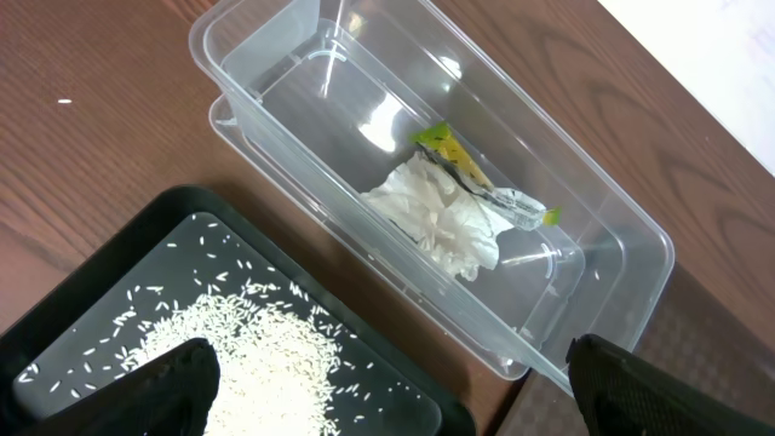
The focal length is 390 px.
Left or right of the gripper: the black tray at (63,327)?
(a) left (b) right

a

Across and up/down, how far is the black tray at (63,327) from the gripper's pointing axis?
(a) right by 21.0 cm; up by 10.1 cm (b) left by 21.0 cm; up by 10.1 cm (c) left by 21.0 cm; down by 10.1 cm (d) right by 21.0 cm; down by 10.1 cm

c

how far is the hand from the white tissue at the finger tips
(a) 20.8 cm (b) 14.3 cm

a

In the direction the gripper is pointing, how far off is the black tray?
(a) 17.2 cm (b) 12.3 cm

b

